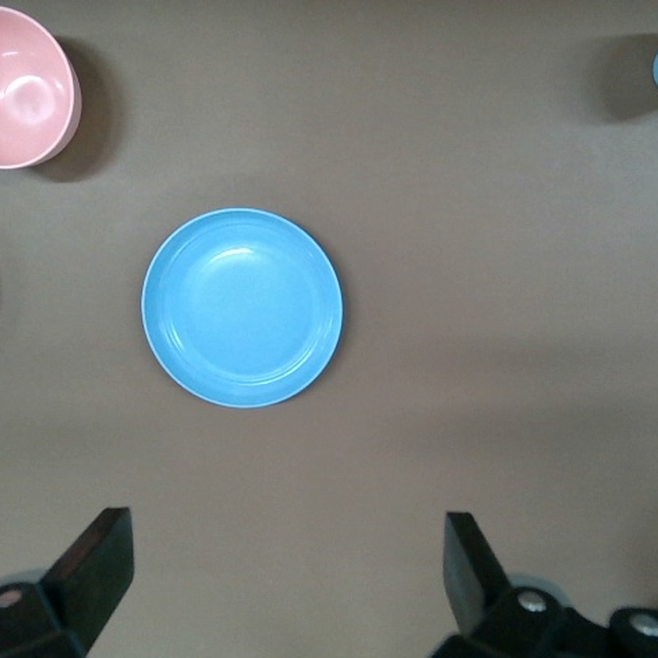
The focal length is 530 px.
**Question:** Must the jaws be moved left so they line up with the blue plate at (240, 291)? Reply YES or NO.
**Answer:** YES

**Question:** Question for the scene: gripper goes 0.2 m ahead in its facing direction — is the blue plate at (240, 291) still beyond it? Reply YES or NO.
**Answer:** YES

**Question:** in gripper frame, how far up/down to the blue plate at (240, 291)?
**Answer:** up by 0.056 m

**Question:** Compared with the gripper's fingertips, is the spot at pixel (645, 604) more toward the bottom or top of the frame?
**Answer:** bottom

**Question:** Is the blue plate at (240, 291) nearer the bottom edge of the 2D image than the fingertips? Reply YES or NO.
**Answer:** NO

